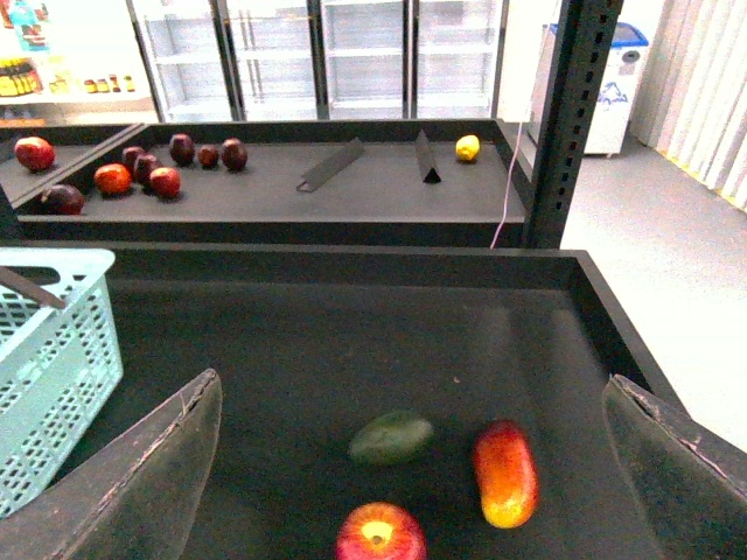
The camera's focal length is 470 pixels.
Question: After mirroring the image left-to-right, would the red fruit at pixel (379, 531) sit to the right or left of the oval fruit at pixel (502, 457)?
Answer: Right.

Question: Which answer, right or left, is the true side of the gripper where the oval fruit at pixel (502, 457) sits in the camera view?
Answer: Right.

